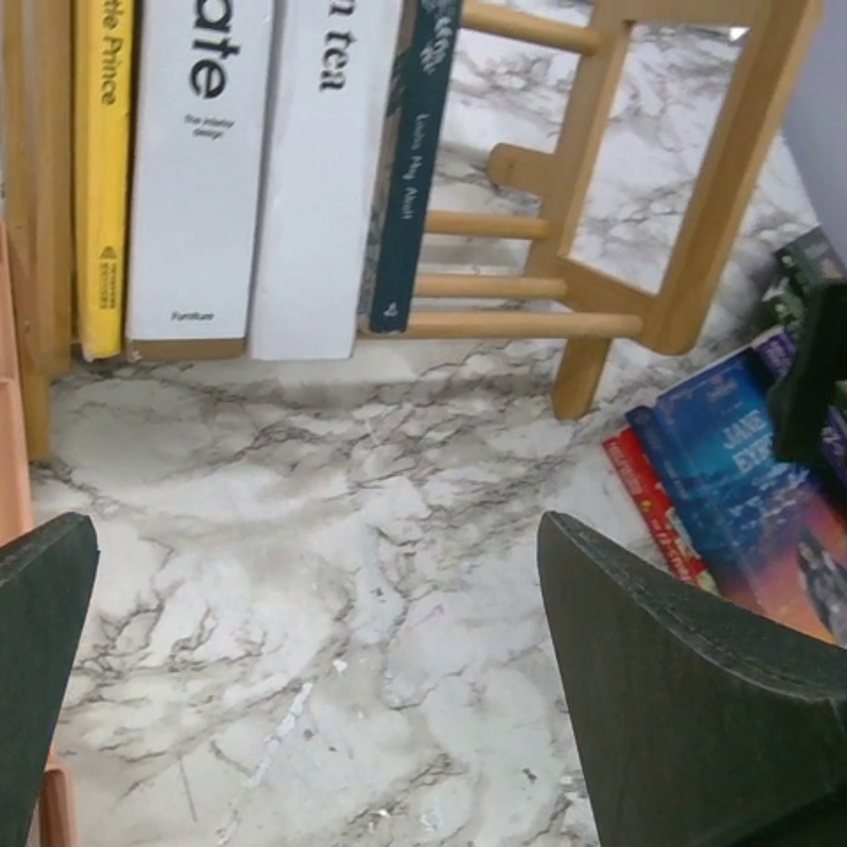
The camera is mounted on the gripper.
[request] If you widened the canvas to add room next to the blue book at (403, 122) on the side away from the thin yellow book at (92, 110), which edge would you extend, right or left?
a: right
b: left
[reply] a
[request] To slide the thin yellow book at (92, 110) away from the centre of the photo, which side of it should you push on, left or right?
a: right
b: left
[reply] a
